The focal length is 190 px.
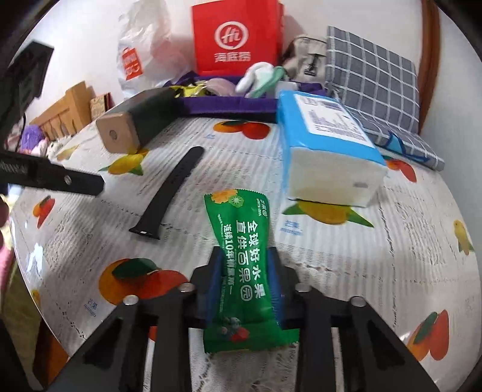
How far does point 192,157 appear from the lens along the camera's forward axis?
206 millimetres

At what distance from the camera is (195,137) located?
24.2cm

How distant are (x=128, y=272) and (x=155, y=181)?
0.101m

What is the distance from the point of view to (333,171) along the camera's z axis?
5.21 inches

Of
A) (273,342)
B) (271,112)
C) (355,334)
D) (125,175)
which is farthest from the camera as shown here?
(271,112)

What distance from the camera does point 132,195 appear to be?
0.548ft

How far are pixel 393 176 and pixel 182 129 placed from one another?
0.320 m

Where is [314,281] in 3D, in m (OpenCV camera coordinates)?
(0.048, 0.053, 0.114)

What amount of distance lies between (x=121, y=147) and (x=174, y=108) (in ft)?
0.383

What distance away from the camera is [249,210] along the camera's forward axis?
0.142m

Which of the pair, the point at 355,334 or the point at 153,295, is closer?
the point at 355,334

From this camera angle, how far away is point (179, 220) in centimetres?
14.7

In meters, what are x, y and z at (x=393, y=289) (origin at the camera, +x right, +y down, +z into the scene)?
(0.119, 0.068, 0.101)

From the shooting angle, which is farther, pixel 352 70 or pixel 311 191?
pixel 352 70

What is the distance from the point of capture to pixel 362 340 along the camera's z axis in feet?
0.139

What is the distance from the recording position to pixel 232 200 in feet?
0.482

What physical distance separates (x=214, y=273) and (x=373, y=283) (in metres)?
0.117
